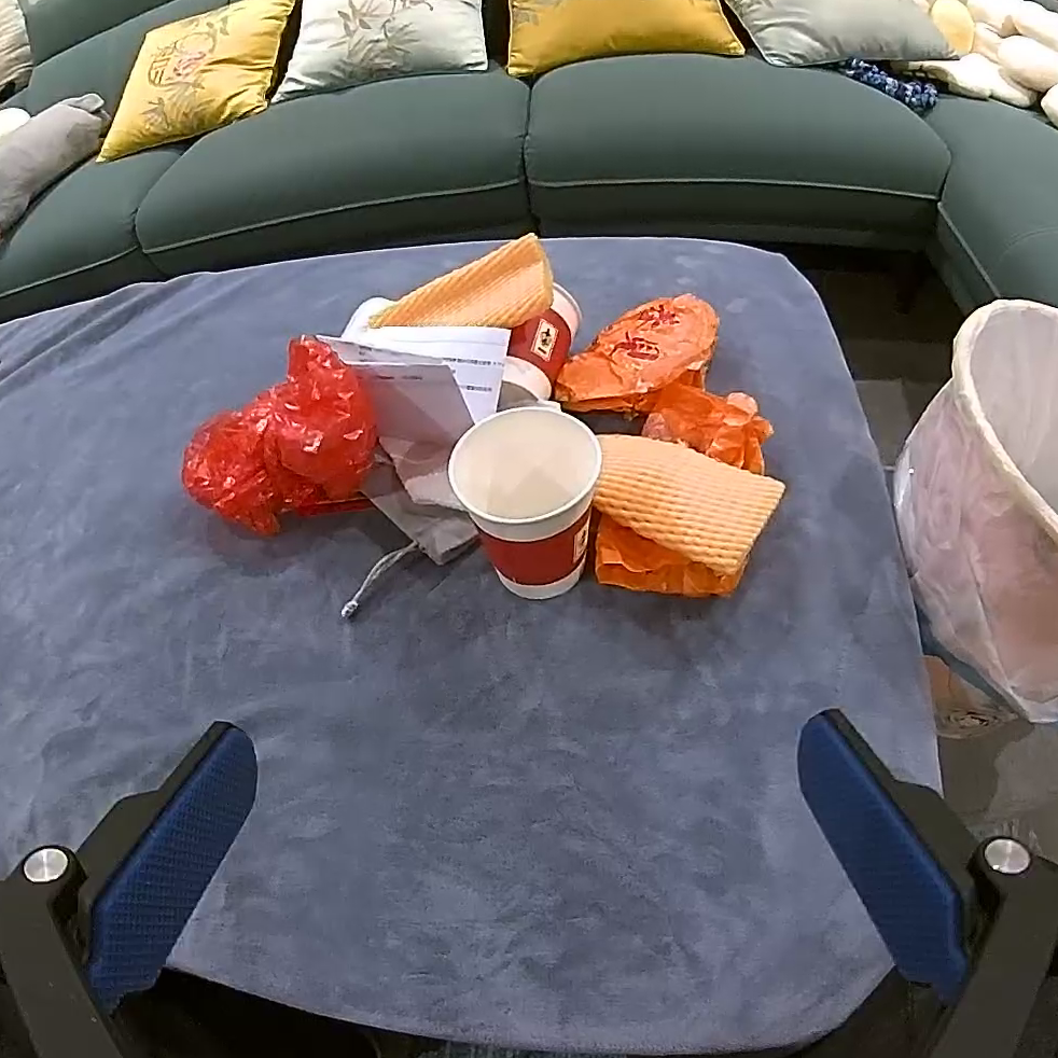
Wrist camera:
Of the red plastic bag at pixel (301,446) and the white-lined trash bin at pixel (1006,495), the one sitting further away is the red plastic bag.
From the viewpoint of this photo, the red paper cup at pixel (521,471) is 300 mm away.
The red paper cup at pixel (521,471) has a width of 61 mm.
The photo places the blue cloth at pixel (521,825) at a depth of 285 mm.
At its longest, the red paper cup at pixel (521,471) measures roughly 91 mm.
